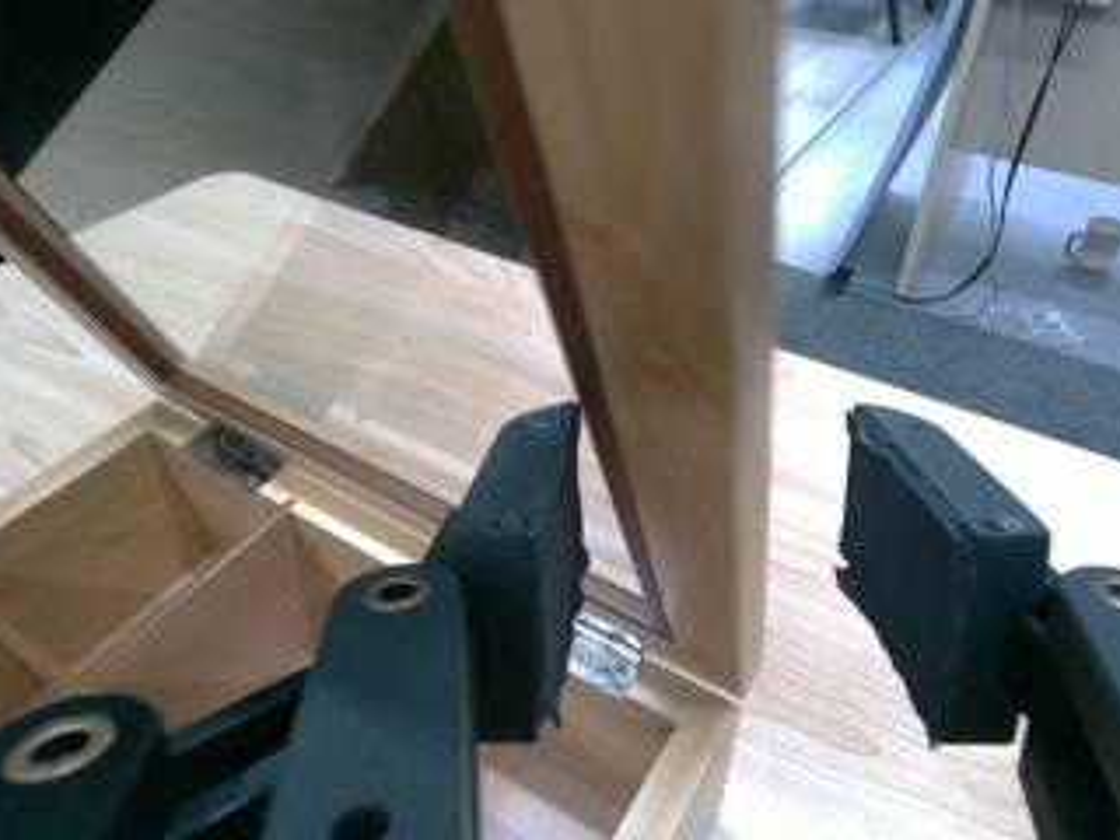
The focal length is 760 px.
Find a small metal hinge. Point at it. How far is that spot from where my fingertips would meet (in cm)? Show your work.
Where the fingertips would meet: pixel (713, 463), depth: about 11.2 cm
Small metal hinge: pixel (607, 659), depth: about 20.0 cm
Ahead = object depth - fingertip depth = 20.0 - 11.2 = 8.8 cm
Right of the fingertips: about -2.1 cm
Down from the fingertips: about 5.7 cm
Distance = sqrt(ahead^2 + right^2 + down^2) = sqrt(8.8^2 + (-2.1)^2 + 5.7^2) = 10.7 cm
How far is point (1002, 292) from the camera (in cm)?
167.1
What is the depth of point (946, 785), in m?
0.248
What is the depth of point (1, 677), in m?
0.243
